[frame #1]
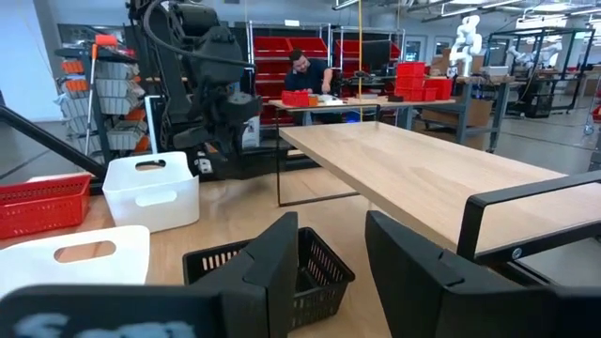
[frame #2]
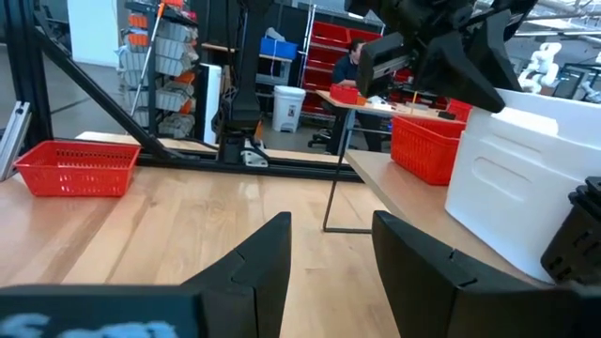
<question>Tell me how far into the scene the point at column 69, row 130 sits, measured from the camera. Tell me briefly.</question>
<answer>Around 269 cm.</answer>
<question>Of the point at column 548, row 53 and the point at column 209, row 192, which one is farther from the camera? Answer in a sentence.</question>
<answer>That's the point at column 548, row 53.</answer>
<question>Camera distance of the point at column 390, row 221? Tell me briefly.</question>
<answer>9 cm or so.</answer>
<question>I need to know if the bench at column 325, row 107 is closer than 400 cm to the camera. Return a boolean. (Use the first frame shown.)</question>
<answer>true</answer>
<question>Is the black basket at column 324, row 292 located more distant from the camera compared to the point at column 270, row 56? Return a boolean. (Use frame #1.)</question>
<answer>false</answer>
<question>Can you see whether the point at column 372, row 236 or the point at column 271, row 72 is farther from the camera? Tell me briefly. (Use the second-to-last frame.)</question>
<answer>the point at column 271, row 72</answer>
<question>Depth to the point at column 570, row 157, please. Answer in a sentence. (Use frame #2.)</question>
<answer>The depth is 19 cm.</answer>
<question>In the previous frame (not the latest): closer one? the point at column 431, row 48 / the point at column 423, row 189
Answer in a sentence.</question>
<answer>It looks like the point at column 423, row 189 is nearer.</answer>
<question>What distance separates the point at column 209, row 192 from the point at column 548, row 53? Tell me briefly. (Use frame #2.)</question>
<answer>Estimated: 347 cm.</answer>
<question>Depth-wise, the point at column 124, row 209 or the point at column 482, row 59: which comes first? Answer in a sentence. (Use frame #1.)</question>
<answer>It looks like the point at column 124, row 209 is nearer.</answer>
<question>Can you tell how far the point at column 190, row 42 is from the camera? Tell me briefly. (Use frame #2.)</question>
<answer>Close to 268 cm.</answer>
